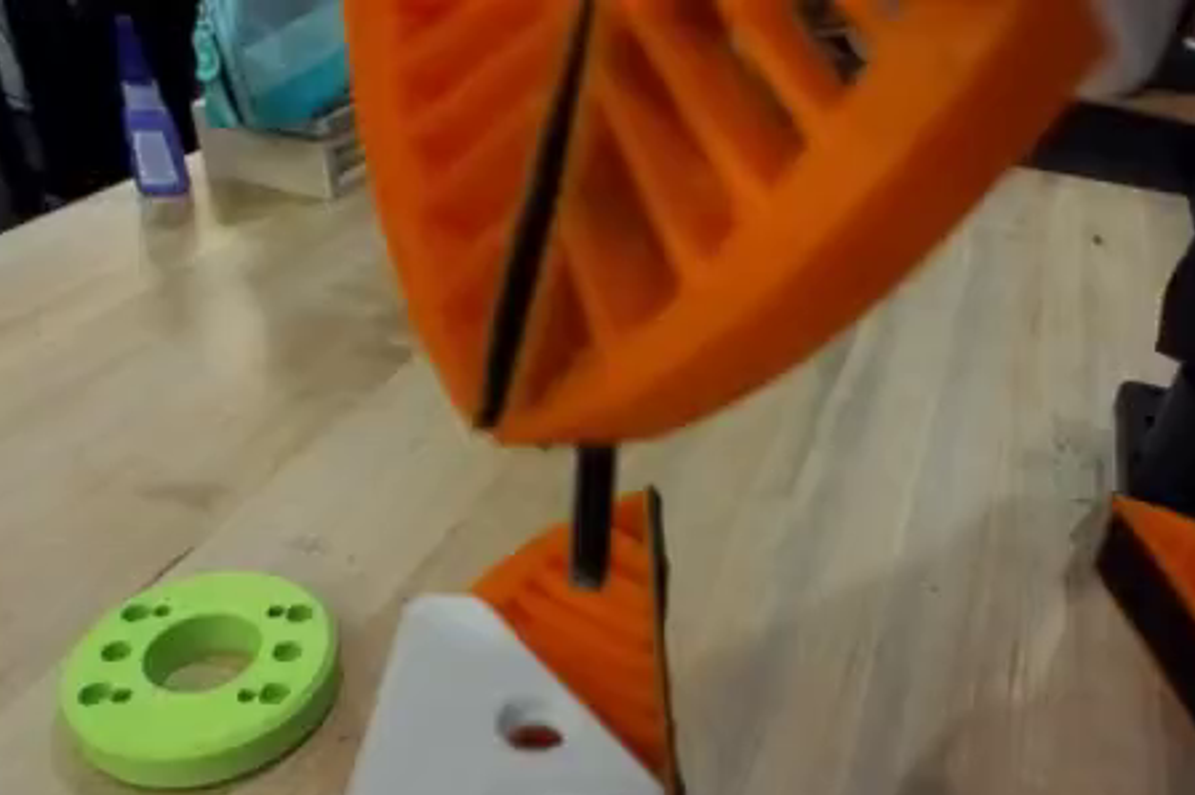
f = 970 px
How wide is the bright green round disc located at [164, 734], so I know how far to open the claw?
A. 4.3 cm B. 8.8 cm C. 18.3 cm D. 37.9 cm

B. 8.8 cm

